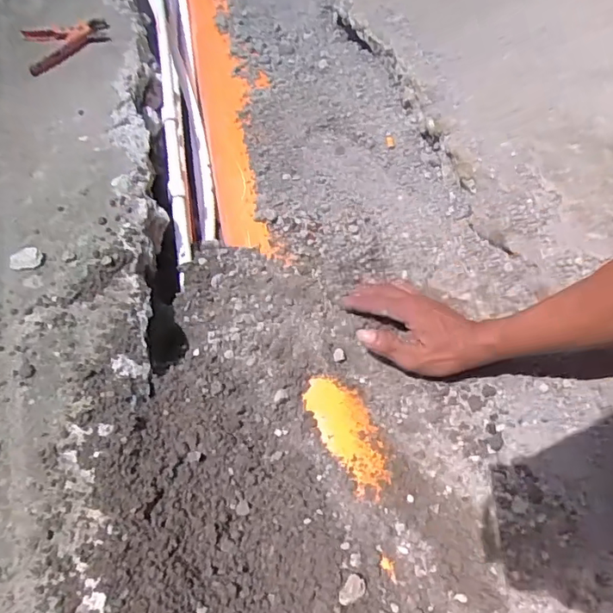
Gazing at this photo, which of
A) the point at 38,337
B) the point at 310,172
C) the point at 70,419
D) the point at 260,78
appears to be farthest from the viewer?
the point at 260,78

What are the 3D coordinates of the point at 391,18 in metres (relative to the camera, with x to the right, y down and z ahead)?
(0.148, -0.501, 0.939)

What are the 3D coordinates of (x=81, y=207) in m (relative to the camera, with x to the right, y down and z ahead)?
(-0.292, -0.128, 0.700)

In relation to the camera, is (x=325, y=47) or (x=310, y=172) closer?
(x=310, y=172)

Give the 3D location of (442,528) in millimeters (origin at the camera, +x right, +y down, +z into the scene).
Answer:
(116, 190, 462)

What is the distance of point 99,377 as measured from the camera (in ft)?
1.738

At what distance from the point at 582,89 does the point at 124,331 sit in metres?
0.678

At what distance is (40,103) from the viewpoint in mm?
894

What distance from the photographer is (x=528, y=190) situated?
63.5cm

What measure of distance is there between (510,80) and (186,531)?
709mm

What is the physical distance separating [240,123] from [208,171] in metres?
0.127

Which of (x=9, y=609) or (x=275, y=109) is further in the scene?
(x=275, y=109)

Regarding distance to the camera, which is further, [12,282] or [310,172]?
[310,172]

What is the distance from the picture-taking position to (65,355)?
55.0cm

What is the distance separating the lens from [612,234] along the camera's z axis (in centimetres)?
57.1

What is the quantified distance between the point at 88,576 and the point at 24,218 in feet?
1.541

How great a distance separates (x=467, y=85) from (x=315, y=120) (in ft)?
0.758

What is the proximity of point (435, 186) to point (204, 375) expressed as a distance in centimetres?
39.9

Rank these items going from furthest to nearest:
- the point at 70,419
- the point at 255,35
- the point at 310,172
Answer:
1. the point at 255,35
2. the point at 310,172
3. the point at 70,419

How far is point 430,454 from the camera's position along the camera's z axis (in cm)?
50.8

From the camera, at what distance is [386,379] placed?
0.551 meters

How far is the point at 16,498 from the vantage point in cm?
45.7

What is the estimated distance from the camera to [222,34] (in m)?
1.111
